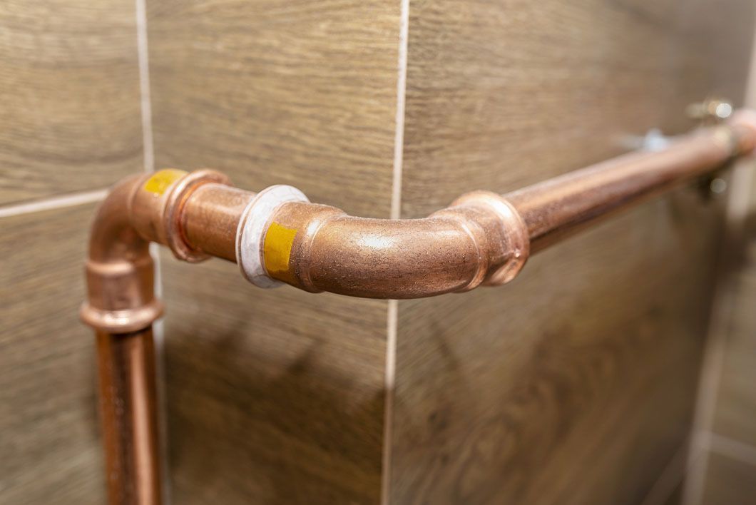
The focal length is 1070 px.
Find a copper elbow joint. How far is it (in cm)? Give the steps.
Pixel: (381, 247)
Opposite edges: (239, 247), (527, 247)
Size in pixels = 527 - 239 = 288 px
True size ≈ 8.6 cm
Depth = focal length · true size / size in pixels = 1070 · 8.6 / 288 = 32.0 cm
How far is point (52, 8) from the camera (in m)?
0.40
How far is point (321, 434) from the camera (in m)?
0.42
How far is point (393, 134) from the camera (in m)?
0.37
